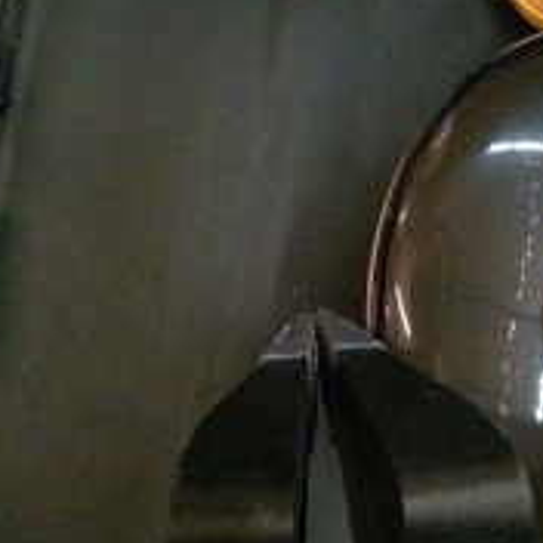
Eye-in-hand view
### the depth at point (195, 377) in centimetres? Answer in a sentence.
That's 19.8 centimetres.

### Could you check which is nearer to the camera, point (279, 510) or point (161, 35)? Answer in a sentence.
I'd say point (279, 510).

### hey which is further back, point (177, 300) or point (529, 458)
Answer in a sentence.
That would be point (177, 300).

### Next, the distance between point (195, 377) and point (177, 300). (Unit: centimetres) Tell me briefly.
2.5 centimetres

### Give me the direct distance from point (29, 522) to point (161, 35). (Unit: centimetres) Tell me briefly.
About 16.0 centimetres.

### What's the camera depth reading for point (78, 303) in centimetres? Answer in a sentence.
I'd estimate 20.3 centimetres.

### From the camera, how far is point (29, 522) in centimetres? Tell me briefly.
Close to 20.0 centimetres.

